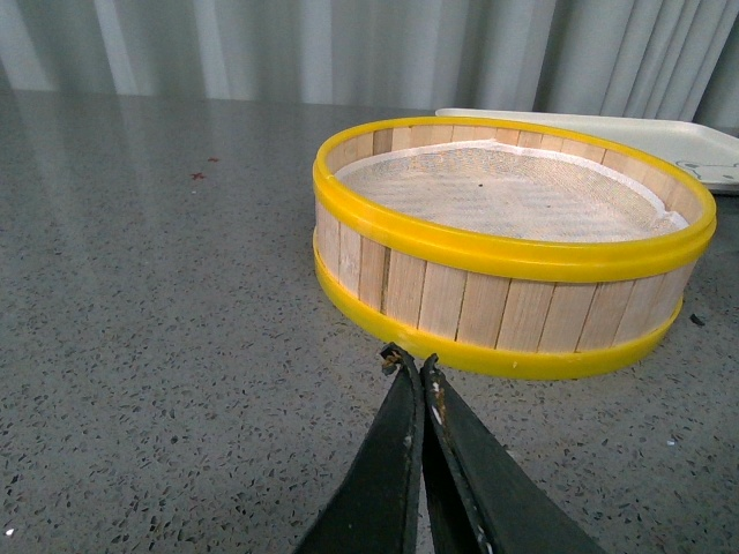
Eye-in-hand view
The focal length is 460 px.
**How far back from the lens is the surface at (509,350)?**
19.9 cm.

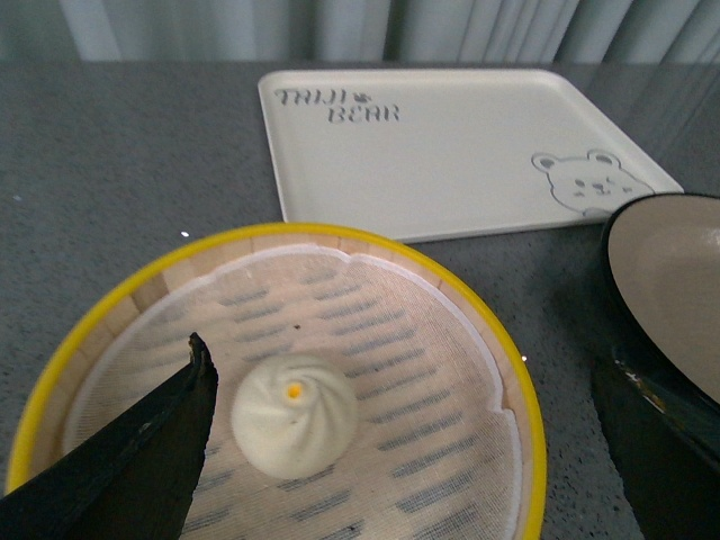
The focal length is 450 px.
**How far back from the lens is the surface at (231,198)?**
36.4 cm.

